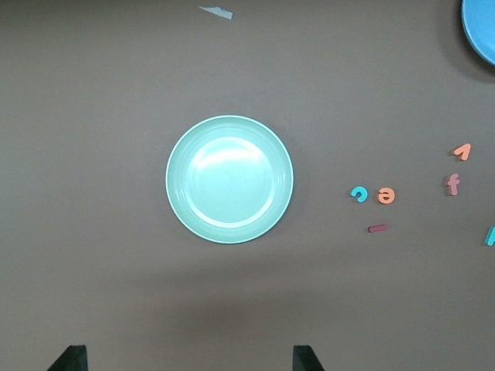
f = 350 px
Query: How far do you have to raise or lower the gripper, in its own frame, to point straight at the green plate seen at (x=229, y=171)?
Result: up 10.6 cm
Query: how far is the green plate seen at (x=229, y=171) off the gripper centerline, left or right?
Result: right 3.6 cm
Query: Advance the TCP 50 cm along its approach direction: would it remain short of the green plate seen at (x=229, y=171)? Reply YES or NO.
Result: NO
